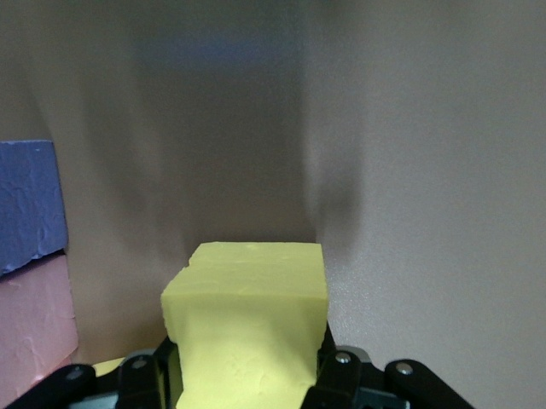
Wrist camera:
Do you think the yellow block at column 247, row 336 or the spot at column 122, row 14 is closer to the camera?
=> Pretty sure it's the yellow block at column 247, row 336.
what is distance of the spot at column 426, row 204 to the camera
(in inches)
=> Roughly 7.0 in.
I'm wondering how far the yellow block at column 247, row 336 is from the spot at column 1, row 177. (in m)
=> Close to 0.132 m.
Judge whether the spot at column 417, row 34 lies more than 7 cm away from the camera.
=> yes
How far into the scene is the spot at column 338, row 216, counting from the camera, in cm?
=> That's 18.0 cm.
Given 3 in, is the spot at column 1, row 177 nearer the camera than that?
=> no
